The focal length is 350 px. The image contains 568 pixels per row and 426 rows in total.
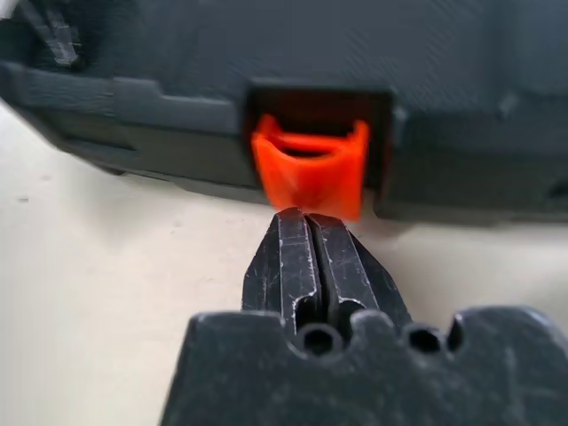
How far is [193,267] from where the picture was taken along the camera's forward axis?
0.13m

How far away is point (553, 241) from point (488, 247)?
0.02m

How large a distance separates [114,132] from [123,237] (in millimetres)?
63

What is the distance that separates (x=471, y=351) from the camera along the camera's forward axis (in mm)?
50

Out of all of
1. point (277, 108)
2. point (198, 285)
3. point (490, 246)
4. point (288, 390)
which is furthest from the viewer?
point (198, 285)

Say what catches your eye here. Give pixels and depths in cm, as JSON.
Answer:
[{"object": "orange latch", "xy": [311, 169], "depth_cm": 8.1}]

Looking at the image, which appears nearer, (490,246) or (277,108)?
(277,108)

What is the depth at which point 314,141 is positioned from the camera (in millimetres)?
82

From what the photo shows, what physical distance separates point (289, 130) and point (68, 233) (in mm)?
119

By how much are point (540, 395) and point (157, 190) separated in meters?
0.14

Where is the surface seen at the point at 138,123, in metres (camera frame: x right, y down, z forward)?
(-0.035, -0.022, 0.088)

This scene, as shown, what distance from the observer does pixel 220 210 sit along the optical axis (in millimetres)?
139

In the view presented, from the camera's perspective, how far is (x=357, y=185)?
8.5cm

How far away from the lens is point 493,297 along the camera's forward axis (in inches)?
3.98

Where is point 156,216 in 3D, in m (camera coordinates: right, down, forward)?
(-0.051, 0.002, 0.145)

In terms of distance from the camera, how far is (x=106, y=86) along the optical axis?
8.8 cm

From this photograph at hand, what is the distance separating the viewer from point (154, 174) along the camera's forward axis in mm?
114

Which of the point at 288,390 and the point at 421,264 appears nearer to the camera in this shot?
the point at 288,390
